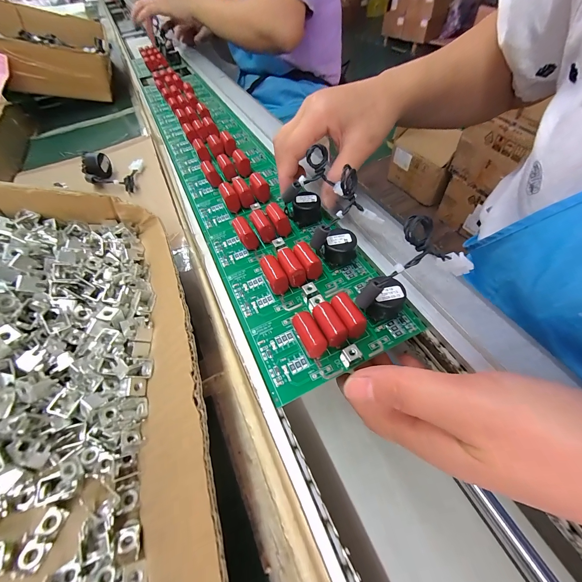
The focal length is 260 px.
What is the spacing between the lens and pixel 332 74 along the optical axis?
758 millimetres

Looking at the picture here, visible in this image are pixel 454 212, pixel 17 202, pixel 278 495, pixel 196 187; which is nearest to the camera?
pixel 278 495

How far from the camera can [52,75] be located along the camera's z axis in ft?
1.509

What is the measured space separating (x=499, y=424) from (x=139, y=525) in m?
0.167

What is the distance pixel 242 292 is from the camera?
0.746 feet

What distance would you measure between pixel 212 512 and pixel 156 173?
0.366m

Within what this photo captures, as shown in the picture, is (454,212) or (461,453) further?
(454,212)

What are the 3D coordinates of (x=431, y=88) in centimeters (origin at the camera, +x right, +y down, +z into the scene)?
(12.9, -18.6, 24.2)

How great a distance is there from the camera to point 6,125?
420mm

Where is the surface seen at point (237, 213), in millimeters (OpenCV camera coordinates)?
(-60, -86, 293)

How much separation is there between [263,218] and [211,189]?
12.2 centimetres

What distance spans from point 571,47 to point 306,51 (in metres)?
0.699

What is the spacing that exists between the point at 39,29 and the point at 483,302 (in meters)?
1.117

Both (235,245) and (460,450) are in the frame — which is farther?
(235,245)

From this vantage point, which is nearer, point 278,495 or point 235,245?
point 278,495

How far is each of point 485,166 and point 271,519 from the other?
1.138m

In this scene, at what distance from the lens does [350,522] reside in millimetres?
448

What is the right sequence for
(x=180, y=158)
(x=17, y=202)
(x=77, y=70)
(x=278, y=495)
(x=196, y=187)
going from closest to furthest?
1. (x=278, y=495)
2. (x=17, y=202)
3. (x=196, y=187)
4. (x=180, y=158)
5. (x=77, y=70)

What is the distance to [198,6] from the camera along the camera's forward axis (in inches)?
22.94

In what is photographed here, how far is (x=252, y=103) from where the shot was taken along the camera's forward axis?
442 mm

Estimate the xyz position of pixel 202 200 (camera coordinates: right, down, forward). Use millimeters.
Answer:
(-107, -110, 317)

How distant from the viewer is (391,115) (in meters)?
0.224

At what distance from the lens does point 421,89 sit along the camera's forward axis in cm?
23.6
